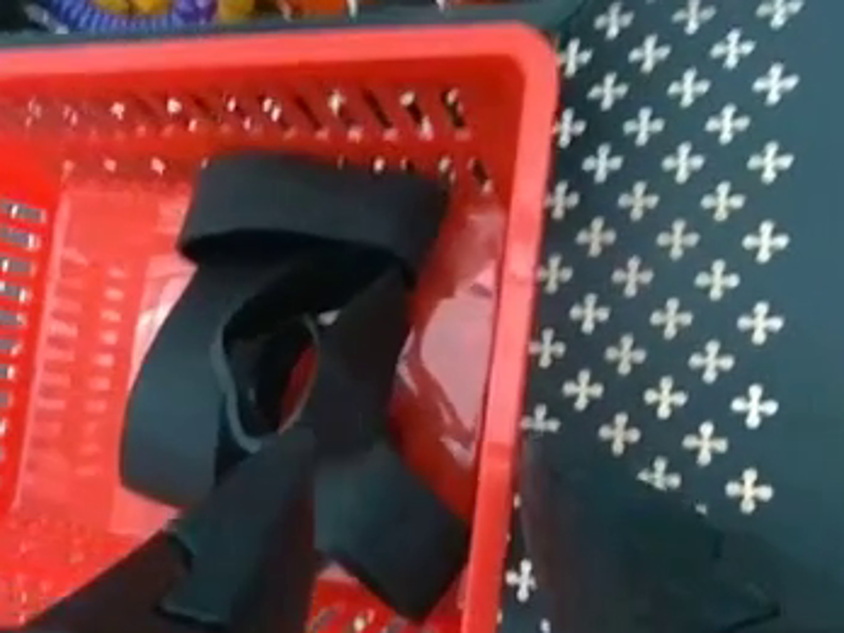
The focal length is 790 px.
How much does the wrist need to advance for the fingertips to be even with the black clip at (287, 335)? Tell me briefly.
Around 6.0 cm to go.
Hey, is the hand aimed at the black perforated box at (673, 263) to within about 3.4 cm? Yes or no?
No
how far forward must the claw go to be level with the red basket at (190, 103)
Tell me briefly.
6.1 cm more.
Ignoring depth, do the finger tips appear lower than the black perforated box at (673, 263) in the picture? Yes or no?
Yes.
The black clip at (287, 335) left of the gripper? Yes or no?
Yes
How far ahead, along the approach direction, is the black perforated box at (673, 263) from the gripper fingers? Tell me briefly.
5.9 cm.
